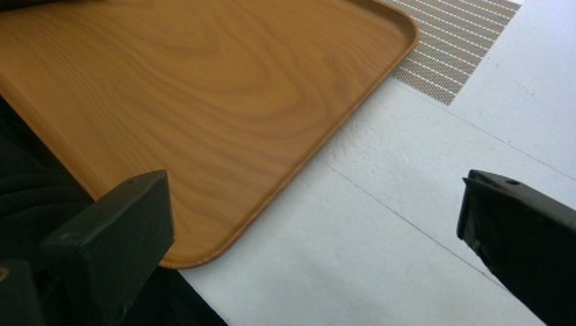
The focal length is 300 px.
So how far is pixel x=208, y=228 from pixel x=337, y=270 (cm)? About 7.8 cm apart.
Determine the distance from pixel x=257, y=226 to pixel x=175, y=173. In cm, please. Around 6.5 cm, point to point.
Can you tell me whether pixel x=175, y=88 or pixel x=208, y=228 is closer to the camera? It looks like pixel x=208, y=228 is nearer.
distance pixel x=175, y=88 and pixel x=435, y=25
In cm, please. Looks like 22.9 cm.
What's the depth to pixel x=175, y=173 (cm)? 19.2 cm or so.
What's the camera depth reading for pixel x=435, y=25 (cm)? Roughly 26.0 cm from the viewpoint.
